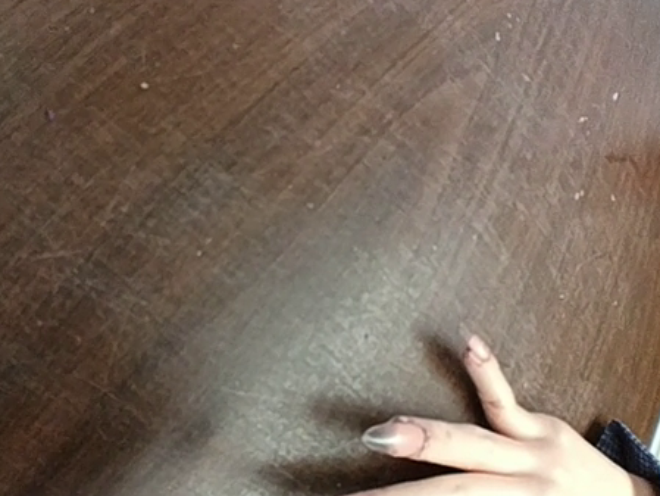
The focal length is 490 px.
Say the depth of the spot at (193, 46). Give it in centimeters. roughly 13.8 centimeters
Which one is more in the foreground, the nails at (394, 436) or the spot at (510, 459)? the nails at (394, 436)
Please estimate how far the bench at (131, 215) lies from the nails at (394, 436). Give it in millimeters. roughly 94 millimeters
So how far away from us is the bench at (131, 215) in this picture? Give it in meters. roughly 0.125 meters
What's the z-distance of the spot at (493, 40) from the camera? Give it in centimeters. roughly 21.5 centimeters
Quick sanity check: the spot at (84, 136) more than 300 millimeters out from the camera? no
